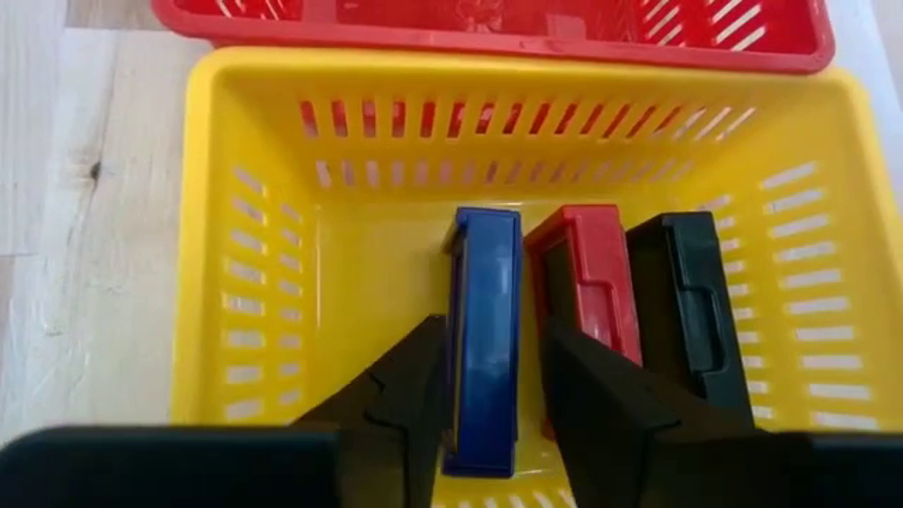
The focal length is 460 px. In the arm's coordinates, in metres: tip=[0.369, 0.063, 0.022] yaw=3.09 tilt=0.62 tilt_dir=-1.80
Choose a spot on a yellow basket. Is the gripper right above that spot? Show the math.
Yellow basket: pixel (256, 212)
Where the gripper would land: (498, 335)
Gap right in the picture ≈ -0.057 m
Gap up in the picture ≈ 0.027 m
Picture right, in the arm's axes = (cos(yaw), sin(yaw)) = (cos(3.09), sin(3.09)) = (-0.999, 0.052)
Picture up, in the arm's axes = (-sin(yaw), cos(yaw)) = (-0.052, -0.999)
Move = gap right × picture right + gap up × picture up = -0.057 × (-0.999, 0.052) + 0.027 × (-0.052, -0.999) = (0.056, -0.030) m
New position = tip + move = (0.369, 0.063) + (0.056, -0.030) = (0.425, 0.033) m
Distance to move = √(0.056² + (-0.030)²) = 0.064 m
Lined up (within 0.02 m)? 0.064 ≥ 0.02, so no
